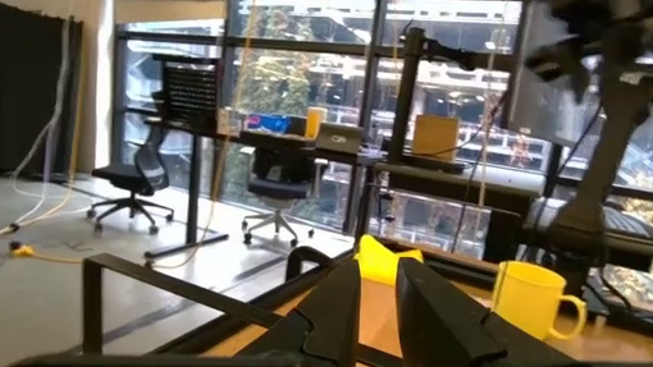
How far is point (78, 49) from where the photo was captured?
4.005m

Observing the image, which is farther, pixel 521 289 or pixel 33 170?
pixel 33 170

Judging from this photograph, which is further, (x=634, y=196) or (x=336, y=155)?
(x=634, y=196)

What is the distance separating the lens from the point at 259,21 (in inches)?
148.00

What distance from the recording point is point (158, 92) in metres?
2.565

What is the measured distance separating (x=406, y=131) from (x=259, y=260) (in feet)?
6.769

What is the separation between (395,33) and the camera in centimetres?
337.4

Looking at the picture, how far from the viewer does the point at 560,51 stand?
21.70 inches

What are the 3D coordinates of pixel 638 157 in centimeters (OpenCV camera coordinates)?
(231.9, -19.2, 298.0)

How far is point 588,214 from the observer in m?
0.644

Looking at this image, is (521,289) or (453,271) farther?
(453,271)

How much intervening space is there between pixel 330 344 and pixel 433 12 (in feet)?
11.731

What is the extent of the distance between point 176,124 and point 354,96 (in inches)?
61.19

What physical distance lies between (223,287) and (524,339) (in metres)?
2.611

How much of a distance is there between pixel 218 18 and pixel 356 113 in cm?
153.2

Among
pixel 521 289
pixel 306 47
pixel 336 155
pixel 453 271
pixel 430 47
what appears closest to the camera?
pixel 521 289

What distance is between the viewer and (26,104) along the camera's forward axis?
148.18 inches

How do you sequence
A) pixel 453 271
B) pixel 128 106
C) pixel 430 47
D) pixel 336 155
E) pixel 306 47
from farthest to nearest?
pixel 128 106 > pixel 306 47 > pixel 336 155 > pixel 430 47 > pixel 453 271

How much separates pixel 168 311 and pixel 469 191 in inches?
67.15

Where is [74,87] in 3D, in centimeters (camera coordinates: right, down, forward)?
(-235.7, -89.7, 399.6)

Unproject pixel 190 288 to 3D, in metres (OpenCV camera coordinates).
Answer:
(-0.064, 0.050, 0.195)

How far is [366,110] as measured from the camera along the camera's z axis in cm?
351.2

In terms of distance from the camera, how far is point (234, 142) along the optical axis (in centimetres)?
246.6
